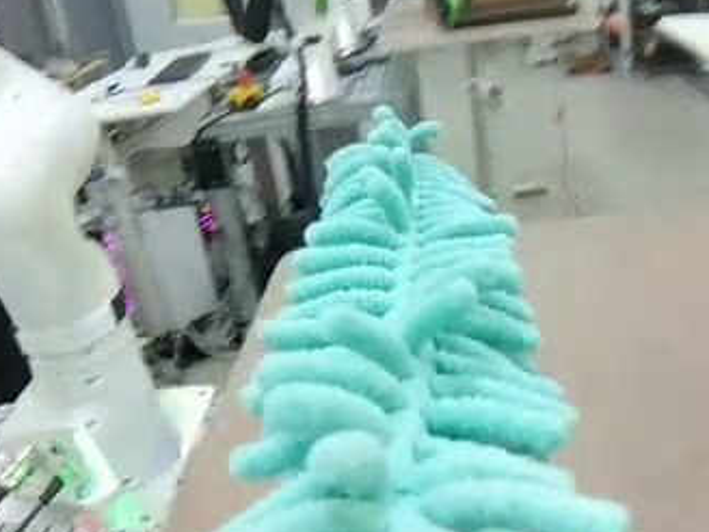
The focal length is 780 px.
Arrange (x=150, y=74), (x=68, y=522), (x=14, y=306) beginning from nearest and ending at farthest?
(x=14, y=306) < (x=68, y=522) < (x=150, y=74)

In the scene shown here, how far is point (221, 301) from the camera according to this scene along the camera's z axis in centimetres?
244.4

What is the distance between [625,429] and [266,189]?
1.983 m

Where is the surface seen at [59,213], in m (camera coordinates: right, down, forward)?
(-0.259, -0.046, 0.650)

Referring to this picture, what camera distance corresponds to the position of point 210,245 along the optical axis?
93.59 inches

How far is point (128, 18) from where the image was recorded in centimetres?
607.1

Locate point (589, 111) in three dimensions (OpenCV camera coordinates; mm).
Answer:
(1295, -852, 4114)

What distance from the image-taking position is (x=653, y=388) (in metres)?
0.569

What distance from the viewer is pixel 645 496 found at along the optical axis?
1.551 feet

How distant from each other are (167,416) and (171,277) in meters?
1.622

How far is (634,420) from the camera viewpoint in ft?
1.780

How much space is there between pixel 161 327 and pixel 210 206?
446 mm

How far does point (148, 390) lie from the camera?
0.783 metres

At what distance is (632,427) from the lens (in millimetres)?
537

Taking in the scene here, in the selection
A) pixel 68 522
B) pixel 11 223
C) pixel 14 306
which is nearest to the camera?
pixel 11 223

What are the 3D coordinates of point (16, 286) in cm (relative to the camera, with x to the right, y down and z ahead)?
(-30.4, 1.9, 65.6)

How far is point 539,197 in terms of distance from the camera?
3137 millimetres

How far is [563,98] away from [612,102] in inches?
12.46

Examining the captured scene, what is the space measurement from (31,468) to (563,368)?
0.536m

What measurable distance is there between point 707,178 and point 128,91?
91.97 inches

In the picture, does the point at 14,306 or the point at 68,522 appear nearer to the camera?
the point at 14,306

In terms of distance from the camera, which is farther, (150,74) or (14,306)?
(150,74)
